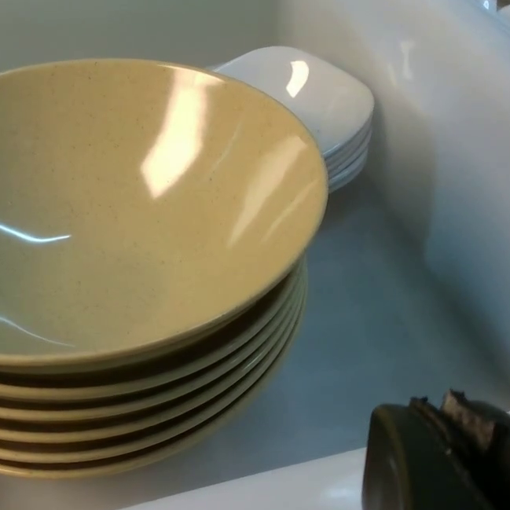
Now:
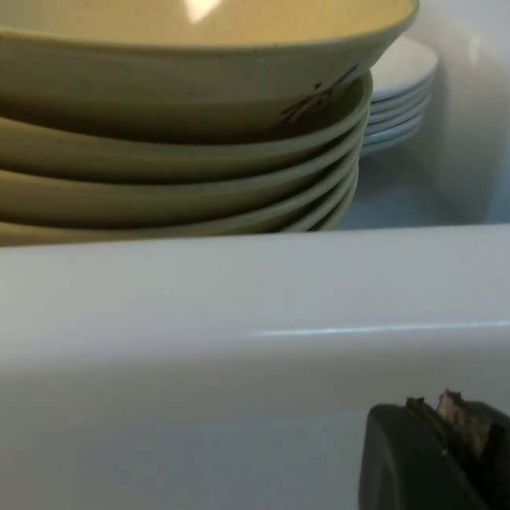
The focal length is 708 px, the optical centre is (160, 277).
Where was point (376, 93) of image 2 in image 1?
[324, 154]
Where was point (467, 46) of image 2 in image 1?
[397, 96]
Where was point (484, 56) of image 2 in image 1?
[410, 109]
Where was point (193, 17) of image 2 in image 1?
[162, 145]
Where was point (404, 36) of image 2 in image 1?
[346, 69]
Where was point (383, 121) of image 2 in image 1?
[334, 174]
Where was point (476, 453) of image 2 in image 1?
on the gripper
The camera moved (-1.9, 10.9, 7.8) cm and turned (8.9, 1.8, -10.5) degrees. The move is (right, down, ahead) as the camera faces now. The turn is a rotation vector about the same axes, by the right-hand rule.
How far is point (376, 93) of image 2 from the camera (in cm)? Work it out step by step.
Same point in image 1: (324, 154)
Lens distortion: small
With the camera's turn undone = (324, 154) rotated by (-8.9, -1.8, 10.5) degrees = (308, 294)
Parallax in y = 294 - 93 = 201 px
Pixels from centre = 294 - 277 = 17 px
Depth = (focal length * move down - pixels from centre * move ahead) / parallax = (708 * 10.9 - 17 * 7.8) / 201 = (7717.2 - 132.6) / 201 = 7584.6 / 201 = 37.7 cm
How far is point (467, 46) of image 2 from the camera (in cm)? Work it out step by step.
Same point in image 1: (397, 96)
Lens distortion: small
With the camera's turn undone = (397, 96) rotated by (-8.9, -1.8, 10.5) degrees = (386, 252)
Parallax in y = 252 - 46 = 206 px
Pixels from centre = 252 - 277 = -25 px
Depth = (focal length * move down - pixels from centre * move ahead) / parallax = (708 * 10.9 - (-25) * 7.8) / 206 = (7717.2 - (-195)) / 206 = 7912.2 / 206 = 38.4 cm
